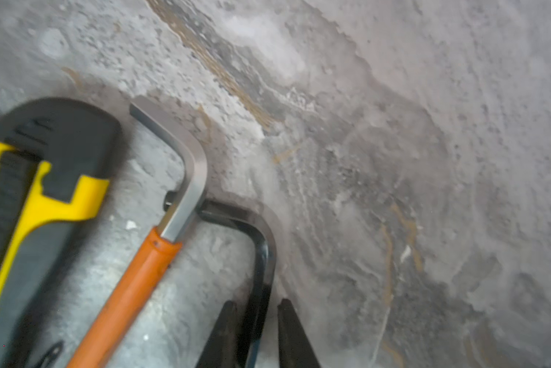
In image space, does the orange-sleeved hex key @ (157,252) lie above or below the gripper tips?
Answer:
above
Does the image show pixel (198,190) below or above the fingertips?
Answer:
above
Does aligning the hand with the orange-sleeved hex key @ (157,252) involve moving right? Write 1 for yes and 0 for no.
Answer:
0
